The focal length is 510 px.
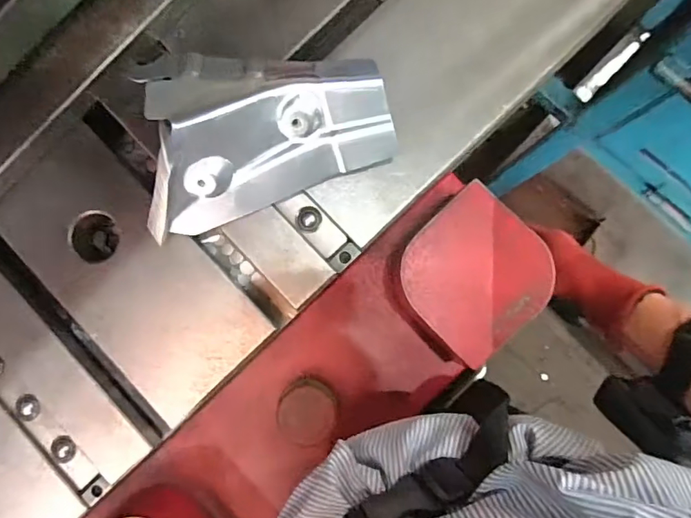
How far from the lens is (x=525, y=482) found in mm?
290

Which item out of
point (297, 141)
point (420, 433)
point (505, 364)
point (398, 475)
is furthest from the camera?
point (505, 364)

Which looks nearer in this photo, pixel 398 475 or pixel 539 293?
pixel 398 475

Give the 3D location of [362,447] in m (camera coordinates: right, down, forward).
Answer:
(0.012, 0.137, 0.369)

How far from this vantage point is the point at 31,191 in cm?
43.6

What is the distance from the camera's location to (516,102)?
1.503 ft

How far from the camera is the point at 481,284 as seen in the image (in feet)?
1.464

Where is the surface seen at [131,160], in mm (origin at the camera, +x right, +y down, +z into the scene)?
(-214, -99, 489)

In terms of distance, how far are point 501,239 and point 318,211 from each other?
16.1 cm

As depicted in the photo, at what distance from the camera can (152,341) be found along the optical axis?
1.432 ft

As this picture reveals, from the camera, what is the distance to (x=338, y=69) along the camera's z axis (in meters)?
0.409

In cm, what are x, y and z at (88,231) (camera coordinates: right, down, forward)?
(-23.2, -2.5, 44.0)

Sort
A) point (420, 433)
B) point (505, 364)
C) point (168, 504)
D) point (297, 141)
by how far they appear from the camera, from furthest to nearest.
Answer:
point (505, 364) > point (168, 504) > point (297, 141) > point (420, 433)

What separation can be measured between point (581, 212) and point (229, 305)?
1.117 meters

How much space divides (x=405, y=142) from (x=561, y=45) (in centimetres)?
16.0

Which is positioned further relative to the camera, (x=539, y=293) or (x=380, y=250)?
(x=380, y=250)

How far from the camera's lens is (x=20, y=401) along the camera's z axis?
1.432 ft

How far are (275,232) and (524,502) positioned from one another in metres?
0.275

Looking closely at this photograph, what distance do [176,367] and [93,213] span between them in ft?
0.518

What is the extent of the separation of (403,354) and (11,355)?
1.222 feet

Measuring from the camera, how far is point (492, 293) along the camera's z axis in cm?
44.8

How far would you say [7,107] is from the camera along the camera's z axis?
1.309ft

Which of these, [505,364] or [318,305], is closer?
[318,305]
